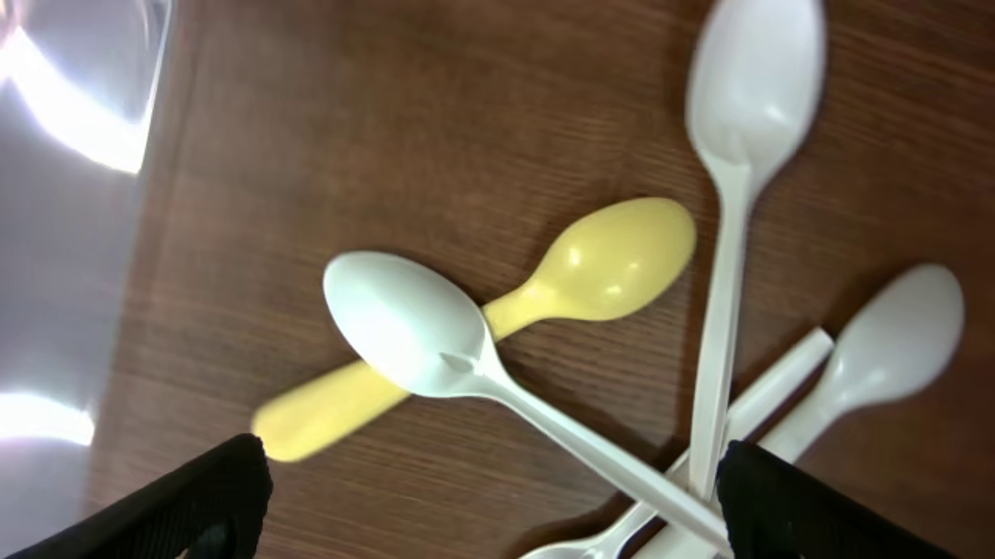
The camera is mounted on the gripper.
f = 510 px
1. You're trying to reach the white spoon at 896,343. Move left or right?
Right.
2. You're trying to reach the yellow spoon at 616,258. Move left or right?
Right.
3. Tell me the along-axis distance from the gripper's tips to the white spoon at 896,343. A rough figure will do. Spell it out.
Seven centimetres.
4. How far should the end effector advance along its axis to be level with the yellow spoon at 616,258? A rough figure will do. Spell it out.
Seven centimetres.
